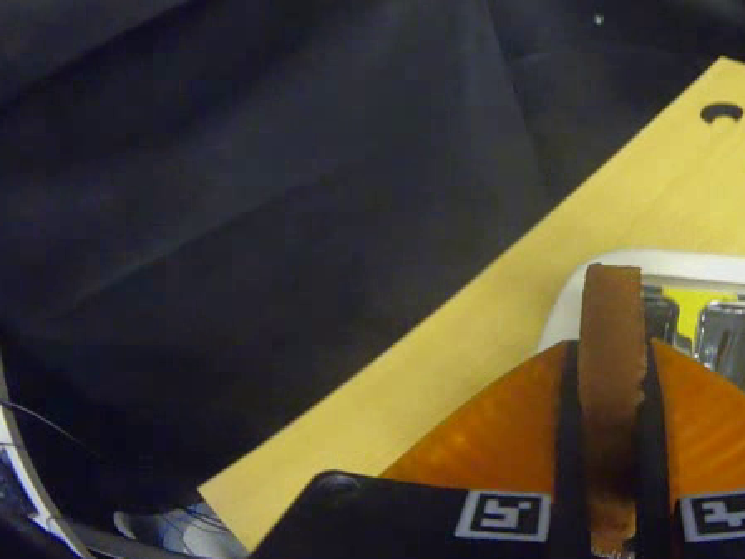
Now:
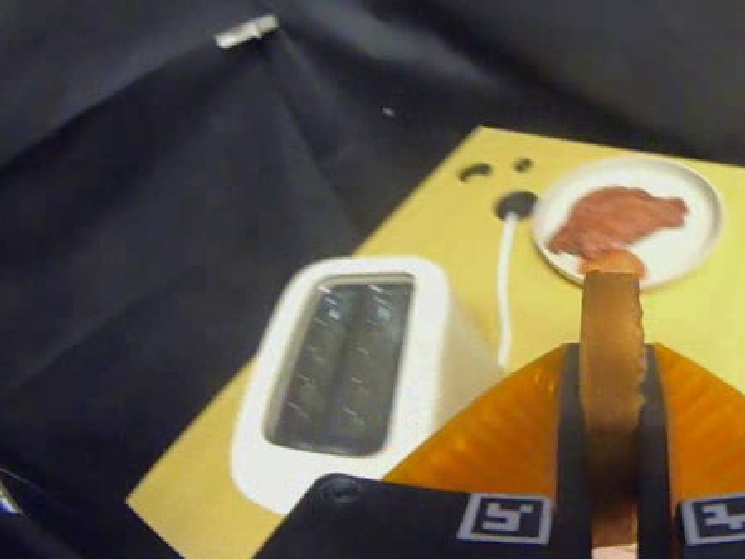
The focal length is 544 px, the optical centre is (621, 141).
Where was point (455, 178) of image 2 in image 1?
[694, 115]
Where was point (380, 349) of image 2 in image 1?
hidden
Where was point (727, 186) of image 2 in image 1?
out of view
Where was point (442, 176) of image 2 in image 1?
[677, 110]
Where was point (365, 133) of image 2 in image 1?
[567, 41]
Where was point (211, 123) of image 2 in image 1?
[387, 11]
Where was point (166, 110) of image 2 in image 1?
out of view
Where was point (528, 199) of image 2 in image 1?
out of view
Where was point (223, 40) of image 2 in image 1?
out of view
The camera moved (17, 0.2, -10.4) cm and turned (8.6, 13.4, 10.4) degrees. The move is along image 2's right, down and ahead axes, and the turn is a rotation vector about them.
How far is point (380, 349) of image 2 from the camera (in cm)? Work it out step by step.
Same point in image 1: hidden, so can't triangulate
Estimated depth ≈ 27.4 cm
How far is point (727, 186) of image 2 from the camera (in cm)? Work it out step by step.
Same point in image 1: out of view, so can't triangulate
Estimated depth ≈ 63.1 cm
